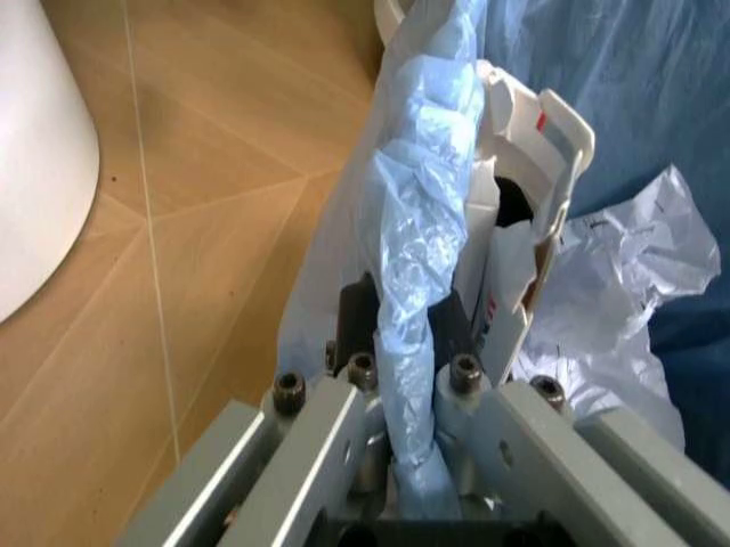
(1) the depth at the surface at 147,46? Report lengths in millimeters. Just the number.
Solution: 554
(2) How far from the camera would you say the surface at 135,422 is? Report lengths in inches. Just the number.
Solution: 14.6
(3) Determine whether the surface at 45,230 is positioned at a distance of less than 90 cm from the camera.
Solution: Yep.
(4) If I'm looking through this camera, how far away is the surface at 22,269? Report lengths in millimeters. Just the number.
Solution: 371
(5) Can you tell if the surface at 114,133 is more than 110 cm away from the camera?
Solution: Nope.
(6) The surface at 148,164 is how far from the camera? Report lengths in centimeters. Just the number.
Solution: 48.0
